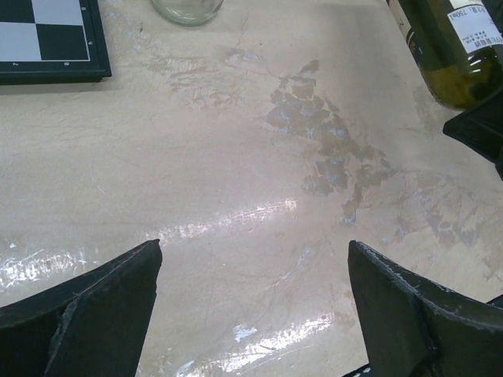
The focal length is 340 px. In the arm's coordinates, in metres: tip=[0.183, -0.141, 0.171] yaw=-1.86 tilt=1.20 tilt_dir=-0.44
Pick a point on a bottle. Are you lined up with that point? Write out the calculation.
Bottle: pixel (457, 47)
Going straight down, the gripper lands at: (195, 276)
Gap right in the image ~ 0.206 m
Gap up in the image ~ 0.203 m
Image right, in the arm's axes = (cos(yaw), sin(yaw)) = (cos(-1.86), sin(-1.86)) = (-0.285, -0.958)
Image up, in the arm's axes = (-sin(yaw), cos(yaw)) = (0.958, -0.285)
Move = gap right * image right + gap up * image up = 0.206 * (-0.285, -0.958) + 0.203 * (0.958, -0.285) = (0.136, -0.255) m
Goal = tip + move = (0.183, -0.141) + (0.136, -0.255) = (0.319, -0.396) m
Length of the move = sqrt(0.136**2 + (-0.255)**2) = 0.289 m
Lined up (within 0.02 m)? 0.289 >= 0.02, so no
